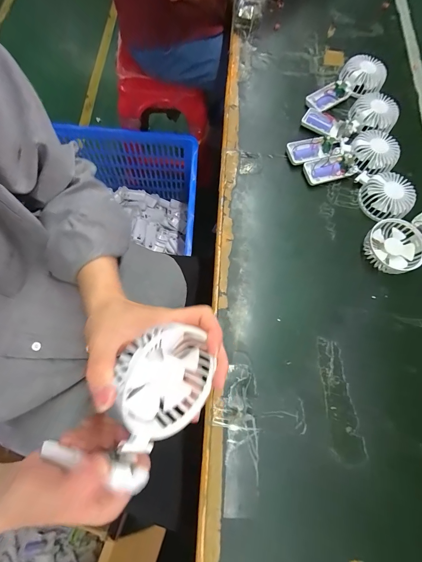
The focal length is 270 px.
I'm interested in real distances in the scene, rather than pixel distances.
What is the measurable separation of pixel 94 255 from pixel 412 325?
1.550 feet

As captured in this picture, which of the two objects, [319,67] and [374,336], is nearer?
[374,336]

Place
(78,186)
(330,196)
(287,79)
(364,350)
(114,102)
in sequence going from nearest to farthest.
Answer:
(78,186) < (364,350) < (330,196) < (287,79) < (114,102)

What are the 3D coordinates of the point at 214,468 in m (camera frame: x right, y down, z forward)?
(0.005, 0.243, 0.355)

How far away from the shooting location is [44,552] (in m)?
0.70

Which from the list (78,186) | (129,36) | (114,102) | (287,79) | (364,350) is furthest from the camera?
(114,102)

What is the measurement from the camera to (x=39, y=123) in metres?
0.28

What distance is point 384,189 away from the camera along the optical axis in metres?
0.46

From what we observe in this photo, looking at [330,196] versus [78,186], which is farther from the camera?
[330,196]

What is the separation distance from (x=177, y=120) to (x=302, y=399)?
134.4 cm

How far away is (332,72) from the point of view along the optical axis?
569mm

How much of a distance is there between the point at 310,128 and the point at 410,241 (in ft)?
0.91

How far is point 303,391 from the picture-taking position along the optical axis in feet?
1.28

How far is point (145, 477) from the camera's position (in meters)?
0.22

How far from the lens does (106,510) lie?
21.7 centimetres

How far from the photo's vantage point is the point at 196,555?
329 mm

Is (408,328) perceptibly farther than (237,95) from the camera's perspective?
No

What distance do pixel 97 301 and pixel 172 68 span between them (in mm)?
807

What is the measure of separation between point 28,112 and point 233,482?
0.47 m

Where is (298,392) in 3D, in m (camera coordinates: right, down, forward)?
(0.125, 0.159, 0.390)

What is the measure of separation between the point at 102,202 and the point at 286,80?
48.9cm

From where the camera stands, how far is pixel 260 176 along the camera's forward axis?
50.8 centimetres

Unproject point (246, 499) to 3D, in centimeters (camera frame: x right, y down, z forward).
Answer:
(4.4, 27.4, 34.3)
